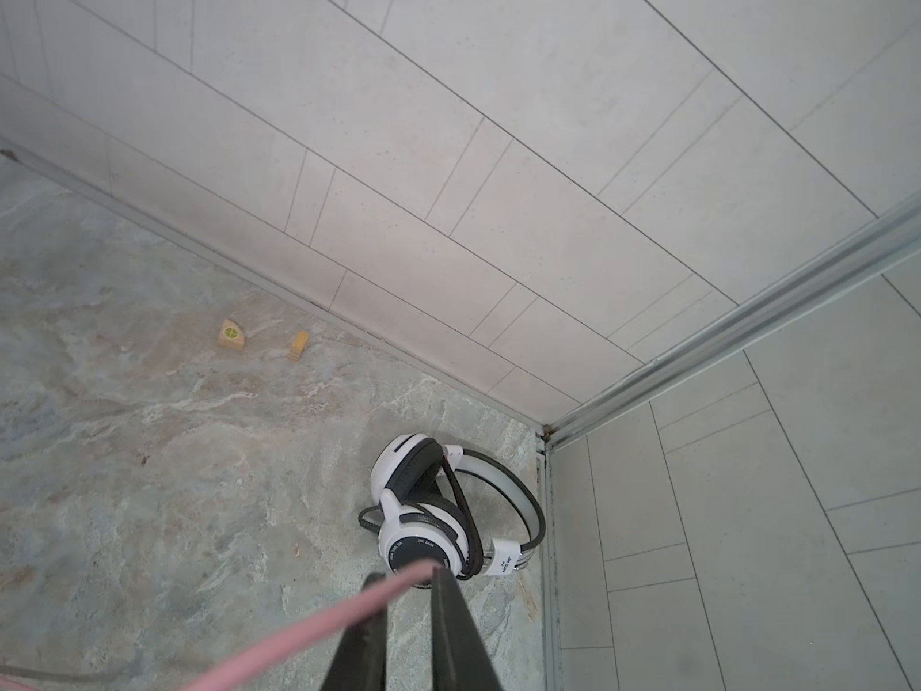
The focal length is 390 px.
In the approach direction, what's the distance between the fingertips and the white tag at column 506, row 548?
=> 23.8 centimeters
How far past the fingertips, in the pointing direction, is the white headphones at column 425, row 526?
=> 23.2 centimeters
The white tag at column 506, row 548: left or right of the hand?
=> right
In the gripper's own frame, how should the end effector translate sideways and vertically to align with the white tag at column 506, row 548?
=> right by 11.3 centimeters, then down by 26.8 centimeters
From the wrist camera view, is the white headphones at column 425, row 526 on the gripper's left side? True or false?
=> false
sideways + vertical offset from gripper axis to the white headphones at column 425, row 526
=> right by 2.2 centimeters, then down by 22.9 centimeters
